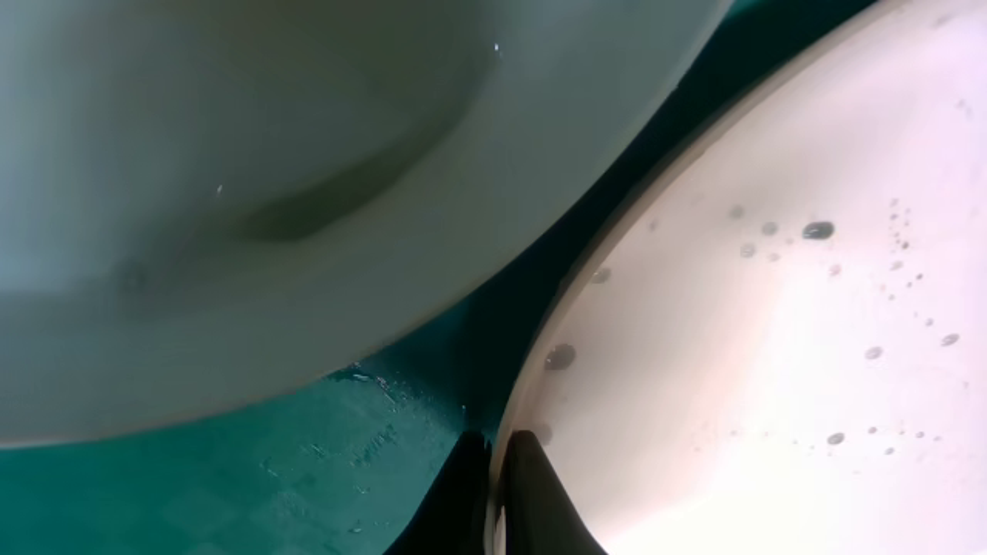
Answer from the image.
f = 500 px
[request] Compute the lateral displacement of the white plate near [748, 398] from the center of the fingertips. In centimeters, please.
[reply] right 5.5 cm
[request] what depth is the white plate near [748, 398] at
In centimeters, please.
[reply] 10.6 cm
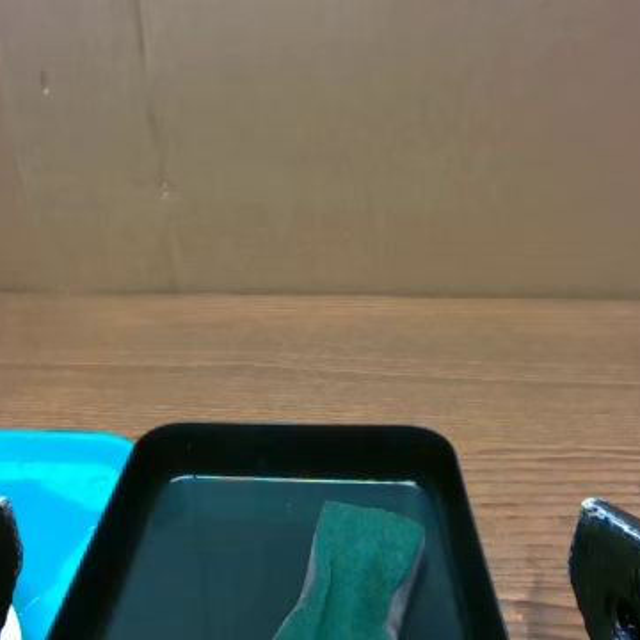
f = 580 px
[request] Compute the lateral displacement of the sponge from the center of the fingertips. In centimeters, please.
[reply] right 3.4 cm
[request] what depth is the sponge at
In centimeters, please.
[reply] 27.2 cm
